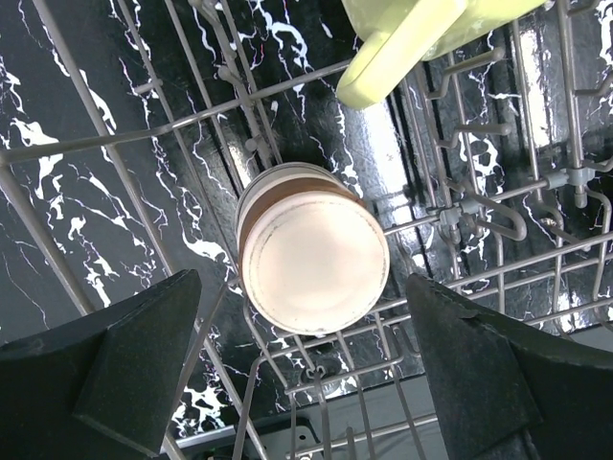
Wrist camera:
the yellow-green mug left-right relation to gripper: Right.
camera range to the yellow-green mug: 13.8 cm.
